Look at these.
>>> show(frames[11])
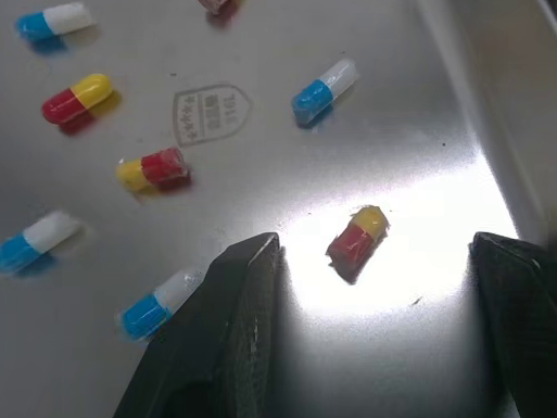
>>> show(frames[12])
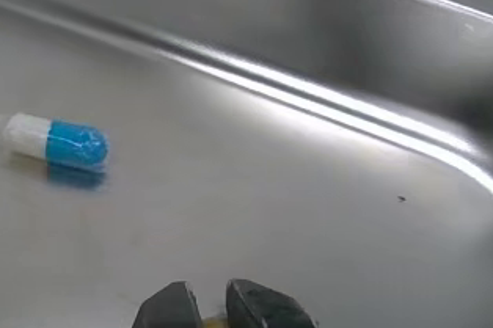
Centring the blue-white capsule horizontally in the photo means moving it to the right.
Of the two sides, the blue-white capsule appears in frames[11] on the left.
